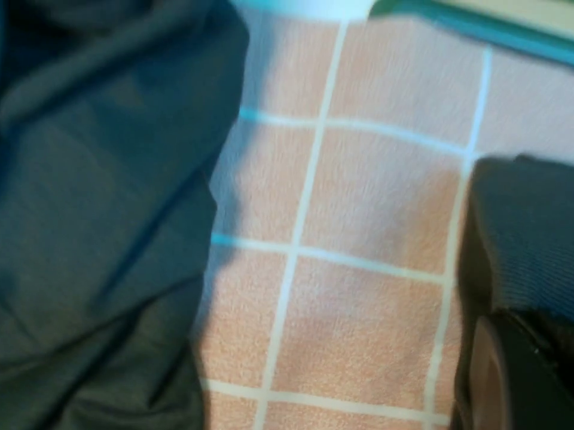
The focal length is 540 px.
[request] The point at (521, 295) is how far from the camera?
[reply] 117 mm
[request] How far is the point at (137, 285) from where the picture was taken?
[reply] 130 mm
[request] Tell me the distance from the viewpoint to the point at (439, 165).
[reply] 159 mm
